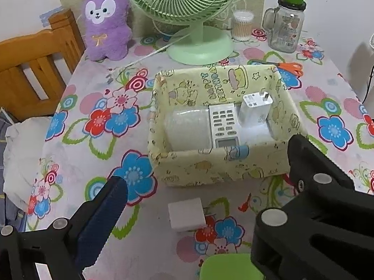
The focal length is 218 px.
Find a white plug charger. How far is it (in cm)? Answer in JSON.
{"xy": [256, 107], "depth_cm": 33.6}
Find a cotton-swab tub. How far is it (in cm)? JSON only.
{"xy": [242, 25], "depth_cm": 54.0}
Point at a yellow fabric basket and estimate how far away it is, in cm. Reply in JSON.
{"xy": [222, 168], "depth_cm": 26.9}
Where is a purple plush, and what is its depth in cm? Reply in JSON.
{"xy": [107, 18], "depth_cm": 44.8}
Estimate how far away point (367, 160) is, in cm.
33.4
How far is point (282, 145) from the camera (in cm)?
25.0
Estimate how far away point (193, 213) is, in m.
0.26
